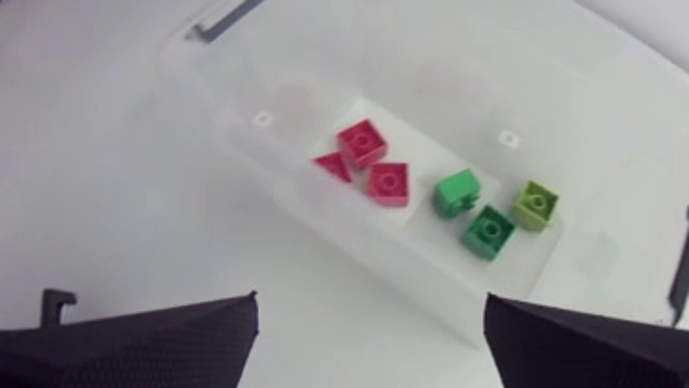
<question>Between the spot at pixel x=240, y=349 and the spot at pixel x=414, y=216, what's closest to the camera?</question>
<answer>spot at pixel x=240, y=349</answer>
<question>Which of the spot at pixel x=45, y=130 and the spot at pixel x=285, y=302 is the camera farther from?</question>
<answer>spot at pixel x=45, y=130</answer>
<question>depth of the spot at pixel x=311, y=75
Report lengths in centimetres.</question>
<answer>32.8</answer>
<question>From the spot at pixel x=311, y=75, how far is the spot at pixel x=414, y=216? Report lengths in centimetres.</question>
<answer>14.1</answer>
<question>What's the z-distance of the spot at pixel x=156, y=246 from the camera? Report lengths in centimetres.</question>
<answer>34.7</answer>
<question>For this image, determine the depth of the spot at pixel x=366, y=321. Report lengths in centimetres.</question>
<answer>31.2</answer>
